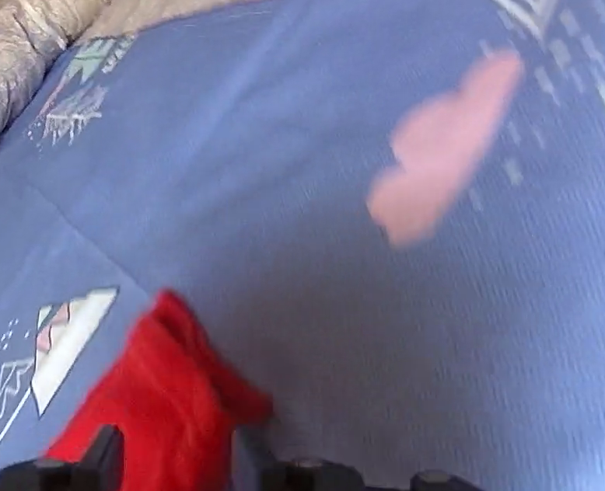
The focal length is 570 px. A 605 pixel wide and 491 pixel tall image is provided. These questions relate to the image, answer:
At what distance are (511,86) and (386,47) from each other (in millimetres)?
85

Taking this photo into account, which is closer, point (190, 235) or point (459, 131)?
point (459, 131)

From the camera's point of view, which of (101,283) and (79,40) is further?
(79,40)

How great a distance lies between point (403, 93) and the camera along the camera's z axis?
24.4 cm

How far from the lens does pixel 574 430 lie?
0.421ft

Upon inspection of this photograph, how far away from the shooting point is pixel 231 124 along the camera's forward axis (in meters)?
0.33

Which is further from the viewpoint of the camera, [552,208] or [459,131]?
[459,131]

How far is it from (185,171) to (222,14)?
19.4cm

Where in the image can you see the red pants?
(161,425)

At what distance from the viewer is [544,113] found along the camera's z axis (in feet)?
0.61

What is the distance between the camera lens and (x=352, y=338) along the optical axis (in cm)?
18.9

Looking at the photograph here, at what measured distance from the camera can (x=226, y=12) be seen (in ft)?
1.49

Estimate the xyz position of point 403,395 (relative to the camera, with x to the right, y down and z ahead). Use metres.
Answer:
(0.030, 0.043, 0.165)

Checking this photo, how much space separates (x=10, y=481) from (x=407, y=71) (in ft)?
0.75

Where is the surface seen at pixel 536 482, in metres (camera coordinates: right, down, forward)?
(0.060, 0.055, 0.126)

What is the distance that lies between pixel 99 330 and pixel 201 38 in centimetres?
27.0

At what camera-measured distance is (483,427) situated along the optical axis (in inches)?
5.67

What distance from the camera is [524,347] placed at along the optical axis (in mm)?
149
